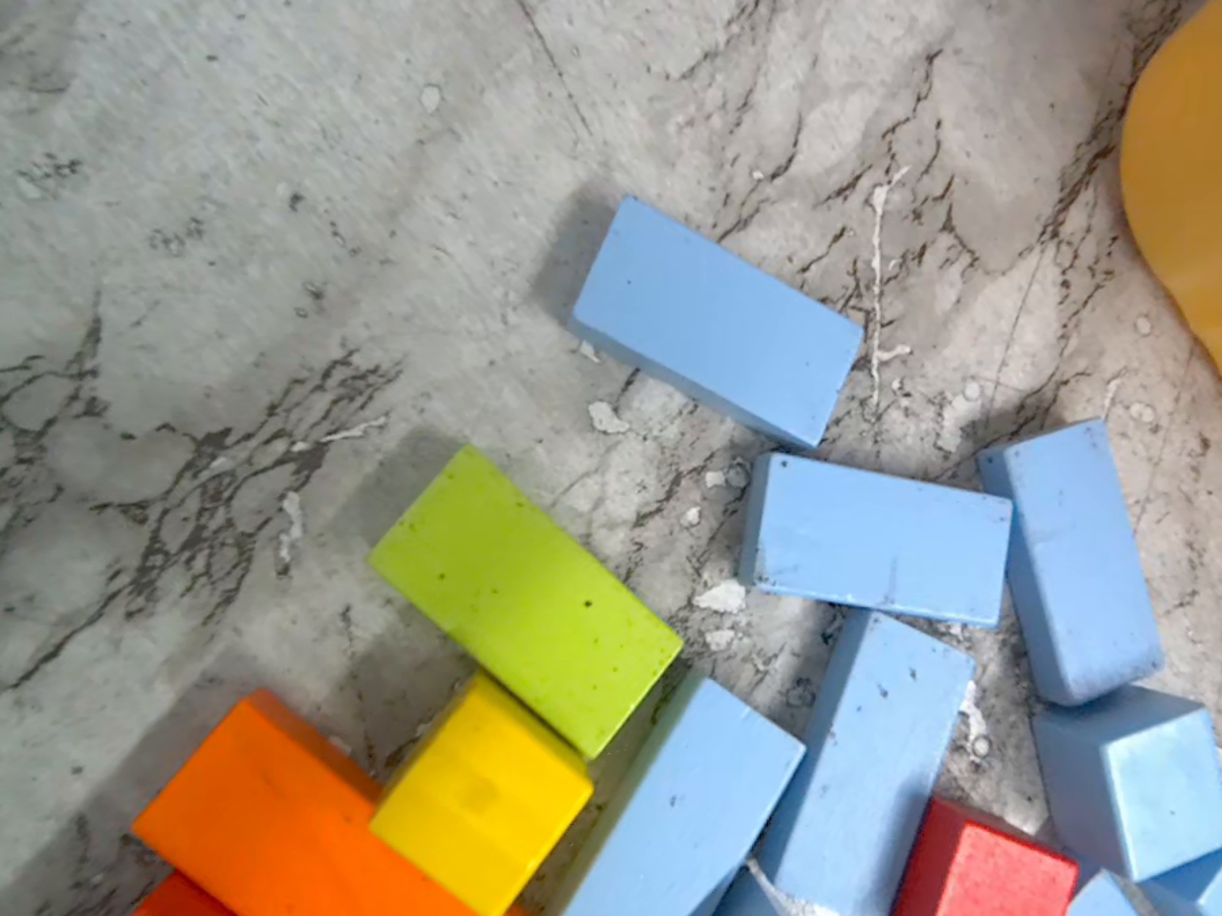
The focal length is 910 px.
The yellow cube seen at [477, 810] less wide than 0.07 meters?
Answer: yes
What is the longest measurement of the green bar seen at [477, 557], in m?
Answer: about 0.058 meters
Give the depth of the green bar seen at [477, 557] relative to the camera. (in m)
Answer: about 0.178 meters
